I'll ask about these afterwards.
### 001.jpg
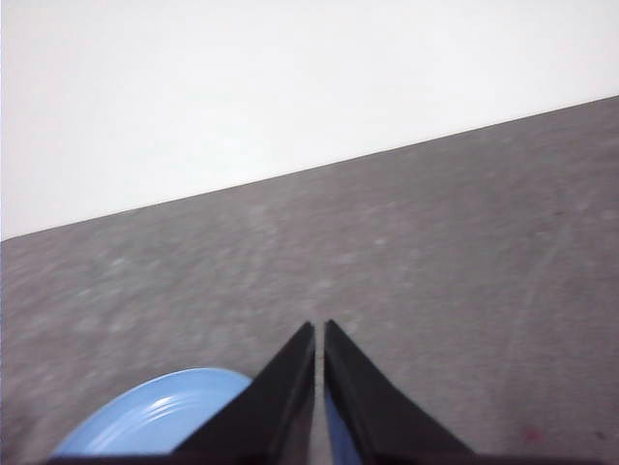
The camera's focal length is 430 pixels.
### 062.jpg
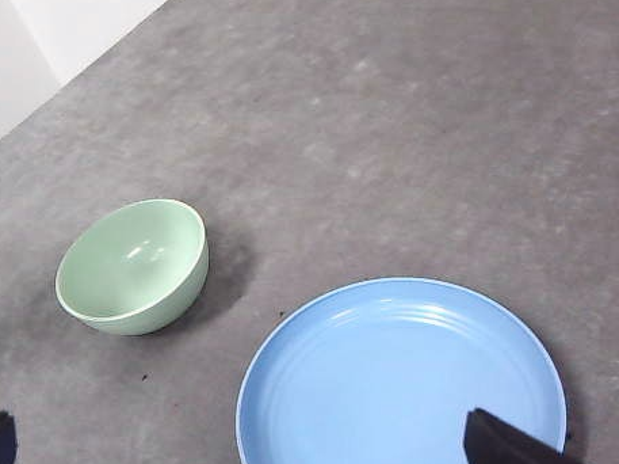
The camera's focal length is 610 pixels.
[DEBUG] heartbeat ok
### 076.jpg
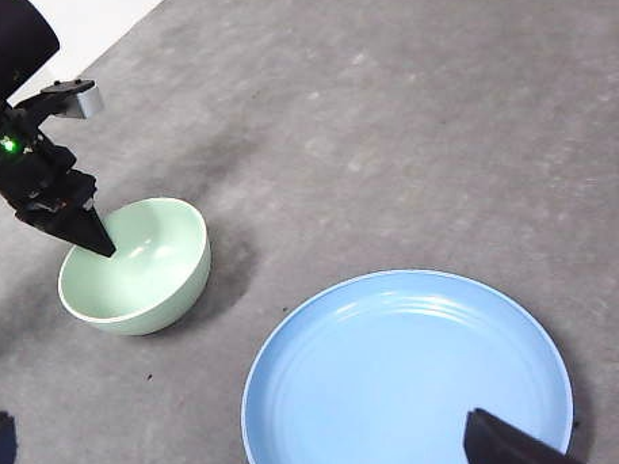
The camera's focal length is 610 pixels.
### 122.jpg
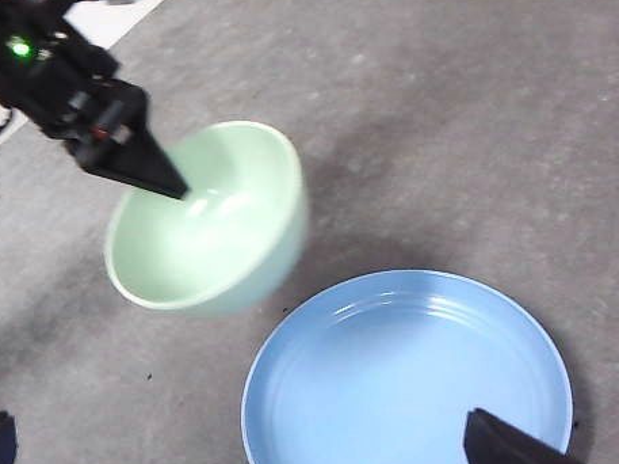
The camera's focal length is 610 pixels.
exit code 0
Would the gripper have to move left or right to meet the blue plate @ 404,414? Right.
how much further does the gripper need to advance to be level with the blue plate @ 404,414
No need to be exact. 23 cm.
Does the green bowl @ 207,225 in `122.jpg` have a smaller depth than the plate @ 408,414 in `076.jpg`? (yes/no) No.
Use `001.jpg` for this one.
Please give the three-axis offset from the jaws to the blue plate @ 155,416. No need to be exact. Left by 14 cm, down by 21 cm and forward by 19 cm.
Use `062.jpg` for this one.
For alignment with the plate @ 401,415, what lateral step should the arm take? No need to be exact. Right by 11 cm.
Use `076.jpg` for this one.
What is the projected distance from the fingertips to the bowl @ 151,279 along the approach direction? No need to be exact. 42 cm.
